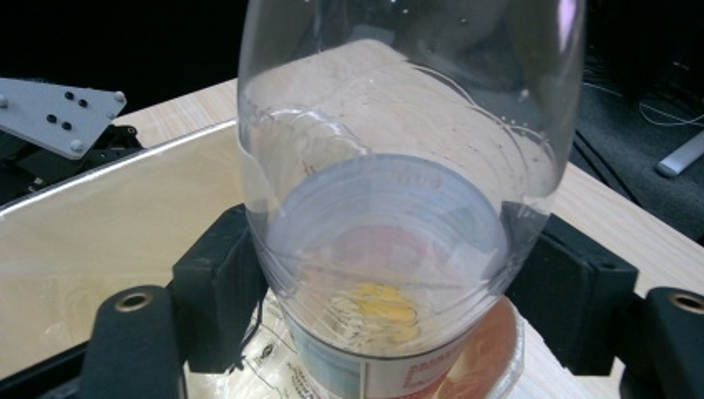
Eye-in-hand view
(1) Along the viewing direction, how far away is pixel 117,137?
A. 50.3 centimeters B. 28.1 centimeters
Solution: B
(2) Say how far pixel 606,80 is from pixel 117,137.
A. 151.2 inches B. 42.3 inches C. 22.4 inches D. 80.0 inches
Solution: D
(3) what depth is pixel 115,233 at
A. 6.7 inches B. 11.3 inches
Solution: A
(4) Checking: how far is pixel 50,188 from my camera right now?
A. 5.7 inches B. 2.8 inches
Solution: A
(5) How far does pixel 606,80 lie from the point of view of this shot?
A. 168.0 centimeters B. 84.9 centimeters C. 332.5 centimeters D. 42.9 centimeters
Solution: A
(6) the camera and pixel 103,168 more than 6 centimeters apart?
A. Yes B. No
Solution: A
